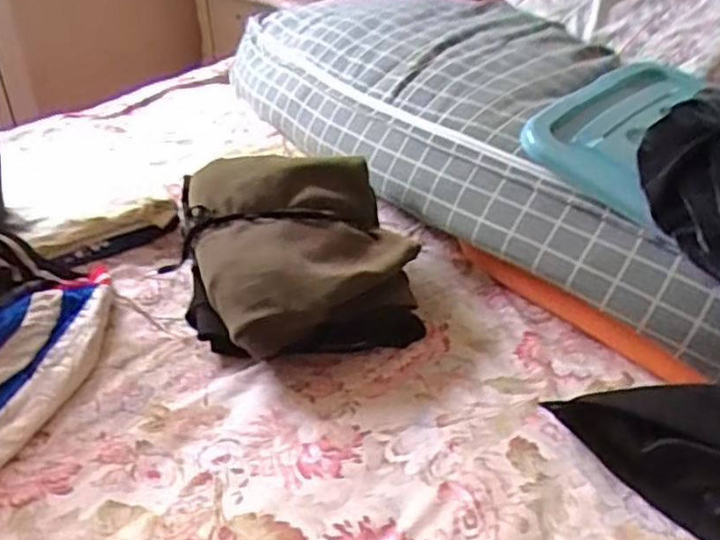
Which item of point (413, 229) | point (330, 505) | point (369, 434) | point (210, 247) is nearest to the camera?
point (330, 505)

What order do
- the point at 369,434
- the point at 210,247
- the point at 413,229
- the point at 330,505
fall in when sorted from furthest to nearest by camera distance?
the point at 413,229 → the point at 210,247 → the point at 369,434 → the point at 330,505

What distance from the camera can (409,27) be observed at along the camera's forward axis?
129.3 centimetres

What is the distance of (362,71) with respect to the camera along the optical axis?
1.242 meters

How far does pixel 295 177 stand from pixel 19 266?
0.422 metres

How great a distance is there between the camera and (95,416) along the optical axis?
83.1cm

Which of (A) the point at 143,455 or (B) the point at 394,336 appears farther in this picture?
(B) the point at 394,336

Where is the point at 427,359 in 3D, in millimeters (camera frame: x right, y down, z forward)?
(89, 118, 916)

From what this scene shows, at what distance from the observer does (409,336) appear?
940mm

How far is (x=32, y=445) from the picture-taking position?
2.591ft

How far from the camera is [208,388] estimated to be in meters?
0.884

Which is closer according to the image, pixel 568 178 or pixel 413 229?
pixel 568 178

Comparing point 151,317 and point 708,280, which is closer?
point 708,280

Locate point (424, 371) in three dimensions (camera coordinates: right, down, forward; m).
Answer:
(0.083, 0.131, 0.901)

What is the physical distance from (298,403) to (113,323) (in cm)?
29.9

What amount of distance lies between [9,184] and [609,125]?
114.2 cm

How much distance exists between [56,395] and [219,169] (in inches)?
14.35

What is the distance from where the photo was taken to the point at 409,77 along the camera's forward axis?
1.163m

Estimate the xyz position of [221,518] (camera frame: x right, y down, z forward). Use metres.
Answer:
(-0.143, 0.256, 0.720)

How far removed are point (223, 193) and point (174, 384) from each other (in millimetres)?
279

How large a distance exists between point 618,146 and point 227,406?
62.2 centimetres

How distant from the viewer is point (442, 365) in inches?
35.71

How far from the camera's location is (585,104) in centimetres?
99.8
